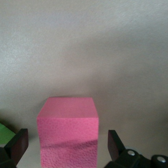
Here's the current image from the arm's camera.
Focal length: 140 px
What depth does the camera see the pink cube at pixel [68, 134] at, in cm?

About 13.0 cm.

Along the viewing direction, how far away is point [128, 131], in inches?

About 7.9 in.

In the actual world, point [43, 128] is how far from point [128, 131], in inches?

About 5.1 in.

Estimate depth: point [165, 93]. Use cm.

About 18.8 cm.

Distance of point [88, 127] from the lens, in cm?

About 12.9 cm.

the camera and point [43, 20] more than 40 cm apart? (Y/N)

N.

